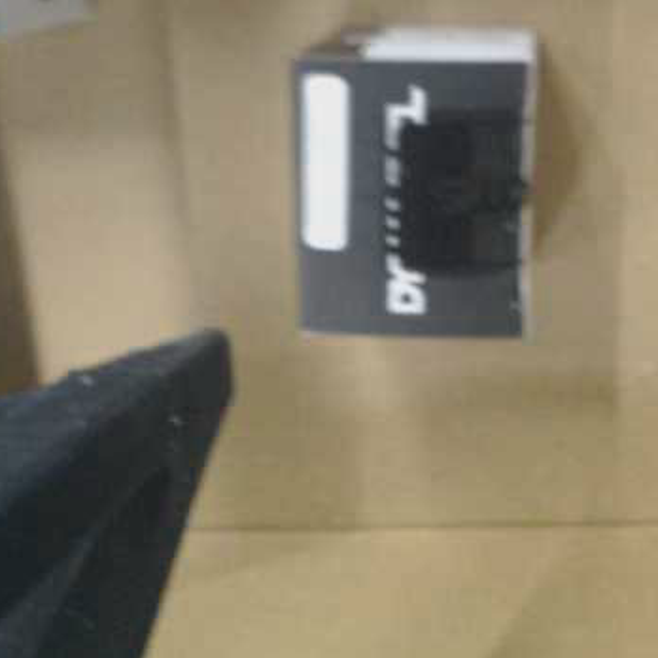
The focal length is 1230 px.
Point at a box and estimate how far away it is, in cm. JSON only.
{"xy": [413, 116], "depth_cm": 23.9}
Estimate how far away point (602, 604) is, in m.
0.29
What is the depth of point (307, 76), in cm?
23.9
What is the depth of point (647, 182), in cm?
29.3
